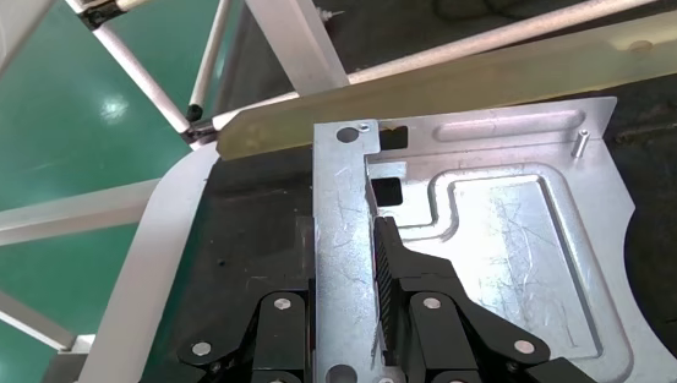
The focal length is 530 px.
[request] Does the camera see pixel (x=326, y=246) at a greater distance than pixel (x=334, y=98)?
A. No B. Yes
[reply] A
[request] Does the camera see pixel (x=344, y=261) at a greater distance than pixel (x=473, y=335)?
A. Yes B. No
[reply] A
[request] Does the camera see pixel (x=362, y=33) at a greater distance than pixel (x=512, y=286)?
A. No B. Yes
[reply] B
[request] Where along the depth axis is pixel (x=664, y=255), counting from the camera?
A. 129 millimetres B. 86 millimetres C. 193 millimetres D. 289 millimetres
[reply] C
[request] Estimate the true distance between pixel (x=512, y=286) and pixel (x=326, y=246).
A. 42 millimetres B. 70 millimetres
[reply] B
